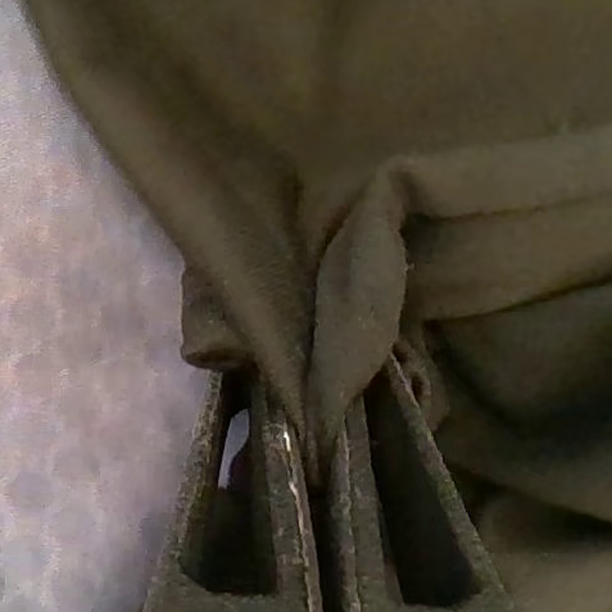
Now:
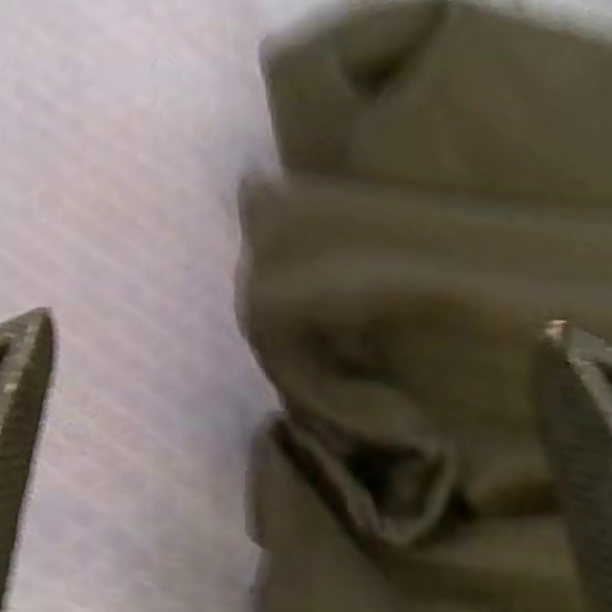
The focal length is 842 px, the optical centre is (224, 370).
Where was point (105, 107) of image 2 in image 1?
out of view
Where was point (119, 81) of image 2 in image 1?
out of view
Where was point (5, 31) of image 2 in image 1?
out of view
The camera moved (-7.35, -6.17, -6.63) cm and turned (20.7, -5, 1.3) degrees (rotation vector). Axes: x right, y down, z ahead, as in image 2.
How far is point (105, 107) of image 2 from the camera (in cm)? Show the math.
Match in image 1: out of view, so can't triangulate
Depth: about 24.1 cm
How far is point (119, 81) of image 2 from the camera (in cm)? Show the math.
Match in image 1: out of view, so can't triangulate
Depth: about 24.3 cm
